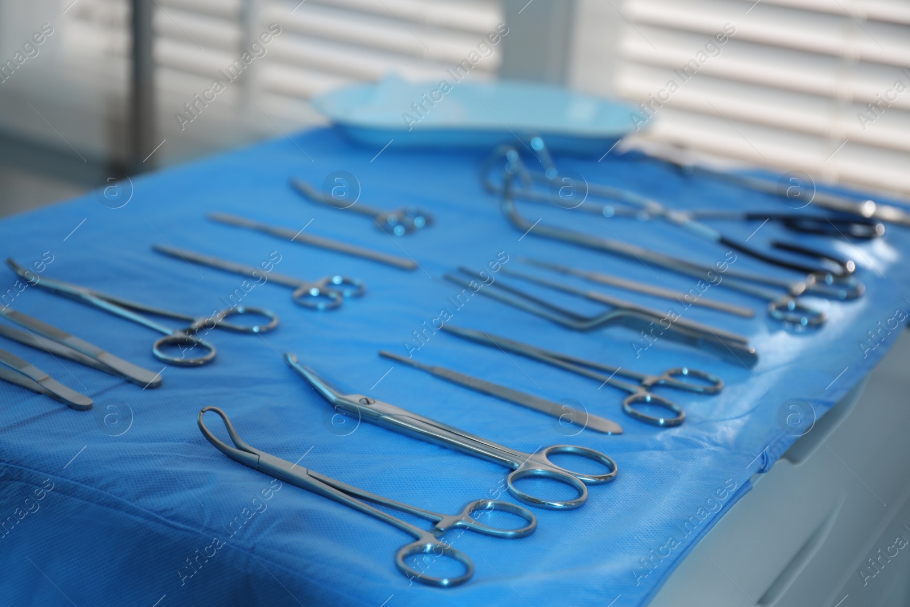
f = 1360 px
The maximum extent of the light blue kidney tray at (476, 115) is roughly 0.237 metres.
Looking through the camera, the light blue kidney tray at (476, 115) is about 0.972 metres away.
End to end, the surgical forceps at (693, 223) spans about 0.237 metres.
